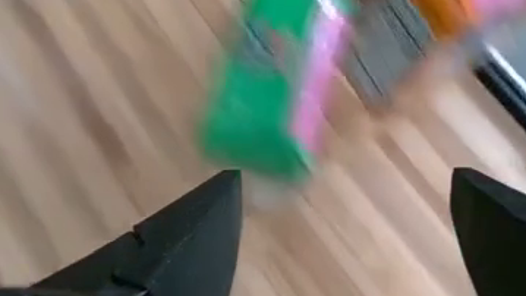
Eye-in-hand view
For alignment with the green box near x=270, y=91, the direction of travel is left.
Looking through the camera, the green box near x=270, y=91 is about sixteen centimetres away.
